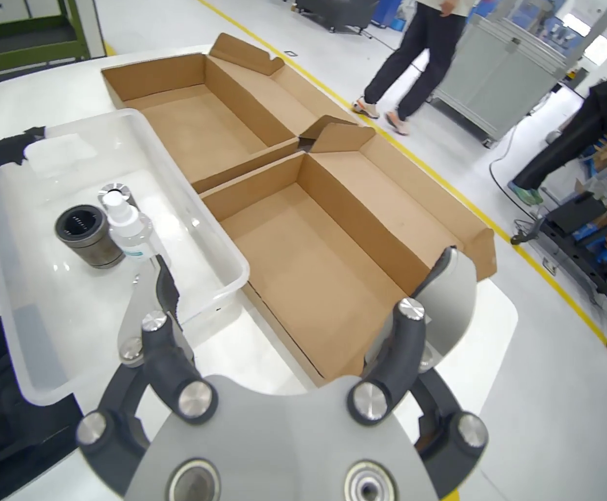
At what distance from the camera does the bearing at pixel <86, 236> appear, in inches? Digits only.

9

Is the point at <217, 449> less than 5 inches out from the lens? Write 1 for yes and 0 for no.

1

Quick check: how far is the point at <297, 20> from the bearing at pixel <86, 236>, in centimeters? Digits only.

362

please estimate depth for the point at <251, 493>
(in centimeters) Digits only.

4

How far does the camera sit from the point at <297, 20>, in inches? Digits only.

101

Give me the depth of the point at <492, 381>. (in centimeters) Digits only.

36

